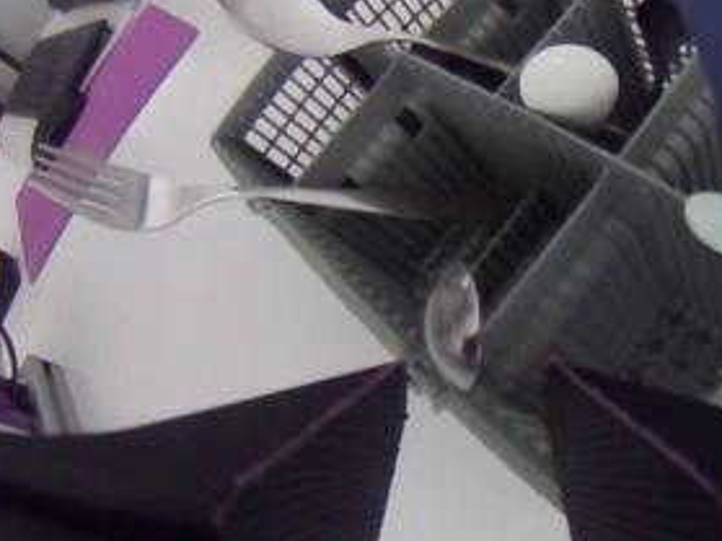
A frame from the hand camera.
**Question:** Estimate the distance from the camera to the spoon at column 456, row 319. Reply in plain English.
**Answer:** Somewhere near 11.7 cm.

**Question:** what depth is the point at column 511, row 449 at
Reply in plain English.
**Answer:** 13.1 cm from the camera.

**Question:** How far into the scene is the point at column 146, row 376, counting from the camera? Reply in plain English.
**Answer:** That's 42.0 cm.

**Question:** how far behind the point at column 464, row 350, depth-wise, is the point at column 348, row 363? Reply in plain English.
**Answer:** 19.6 cm more distance.

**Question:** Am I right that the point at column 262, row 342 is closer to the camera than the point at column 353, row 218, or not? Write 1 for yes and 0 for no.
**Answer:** 0

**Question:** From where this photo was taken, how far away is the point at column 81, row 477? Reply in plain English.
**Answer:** I'd estimate 4.8 cm.

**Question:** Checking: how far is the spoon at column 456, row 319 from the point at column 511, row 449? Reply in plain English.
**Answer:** Roughly 3.9 cm.

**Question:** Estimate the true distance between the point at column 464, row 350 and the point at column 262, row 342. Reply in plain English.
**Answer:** The distance is about 25.4 cm.

